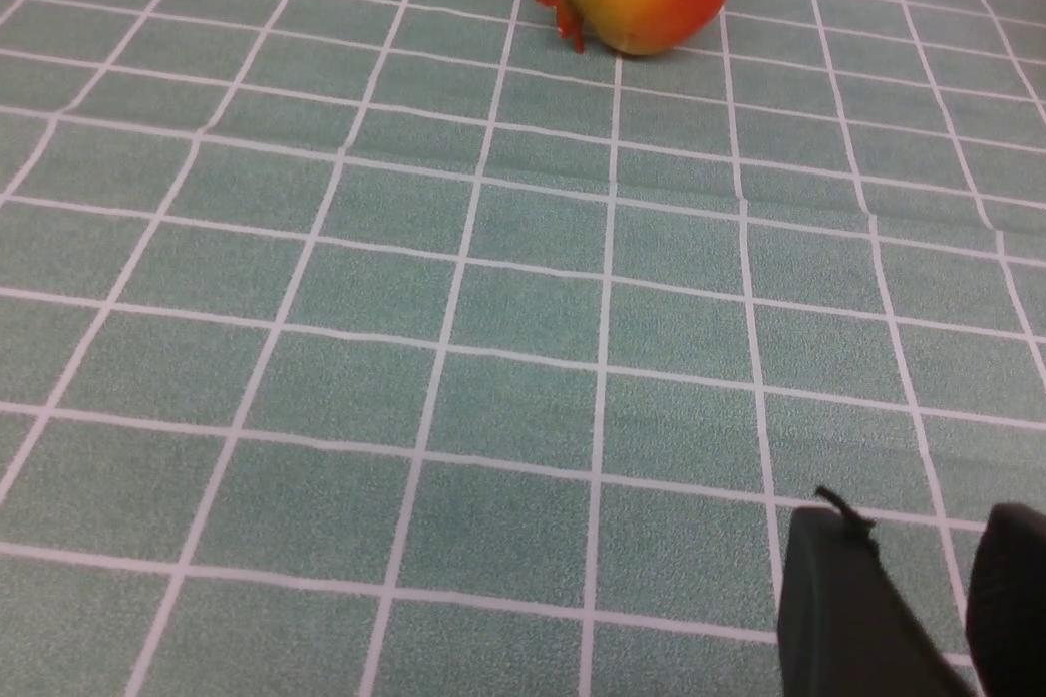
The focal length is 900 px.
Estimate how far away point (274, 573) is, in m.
0.216
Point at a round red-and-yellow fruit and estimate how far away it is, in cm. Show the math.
Pixel: (646, 10)
Opposite edges: (555, 15), (716, 15)
Apparent span = 716 - 555 = 161 px
Physical span: about 7.0 cm
Depth = focal length * physical span / apparent span = 900 * 7.0 / 161 = 39.1 cm
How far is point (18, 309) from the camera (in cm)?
26.0
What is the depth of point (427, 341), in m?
0.273
